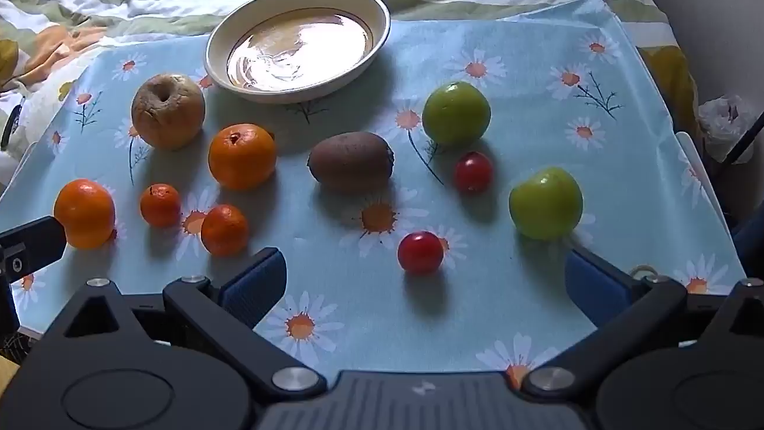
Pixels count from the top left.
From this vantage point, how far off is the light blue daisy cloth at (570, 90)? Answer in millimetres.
419
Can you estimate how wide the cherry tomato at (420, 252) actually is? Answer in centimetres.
3.2
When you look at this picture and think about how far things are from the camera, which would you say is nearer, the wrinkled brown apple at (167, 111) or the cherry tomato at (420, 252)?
cherry tomato
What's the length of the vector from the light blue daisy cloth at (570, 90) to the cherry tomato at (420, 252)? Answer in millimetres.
237
